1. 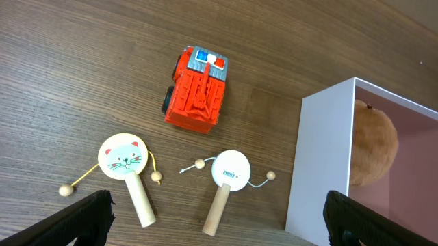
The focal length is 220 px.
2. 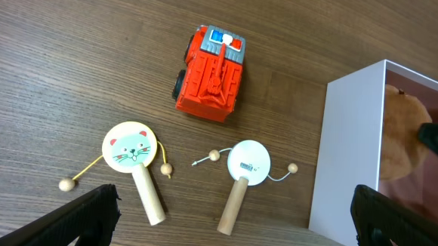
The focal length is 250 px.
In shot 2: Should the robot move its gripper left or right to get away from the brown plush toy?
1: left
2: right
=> 1: left
